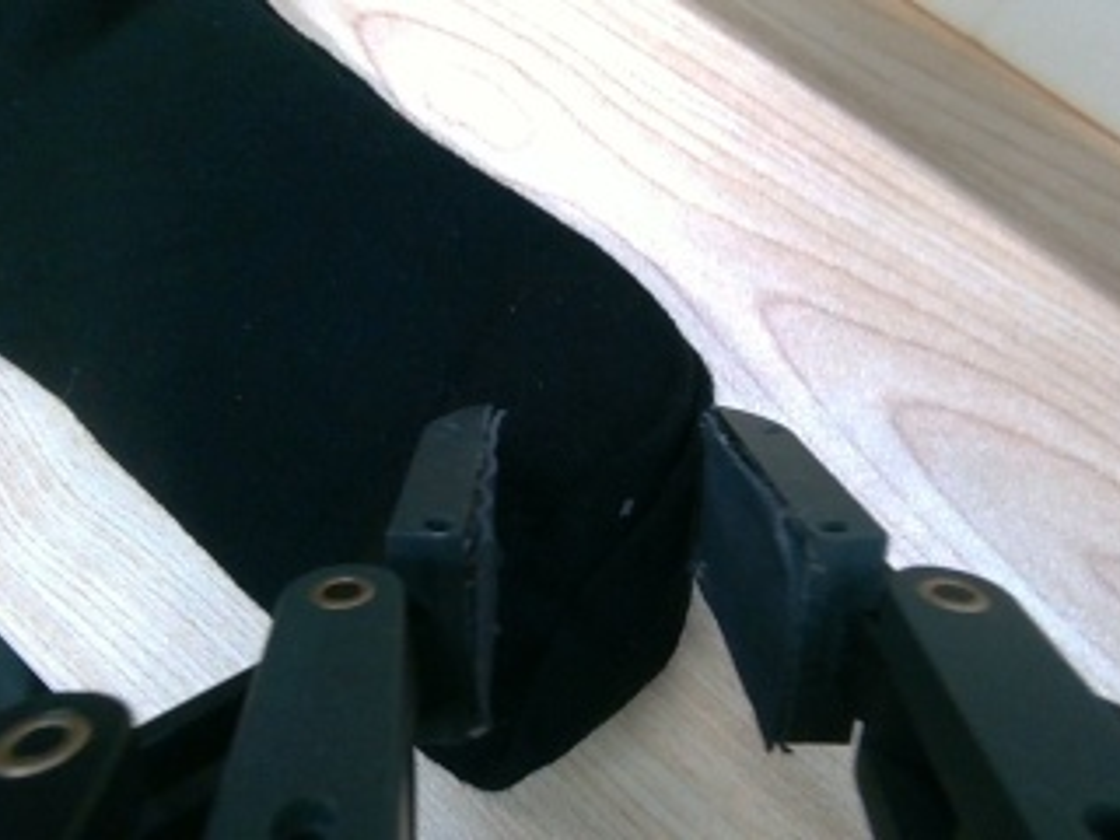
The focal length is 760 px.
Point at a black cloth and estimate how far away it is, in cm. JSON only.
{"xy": [110, 173], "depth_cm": 13.8}
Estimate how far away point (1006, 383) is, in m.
0.129
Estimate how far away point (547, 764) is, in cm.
11.6
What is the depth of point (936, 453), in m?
0.129
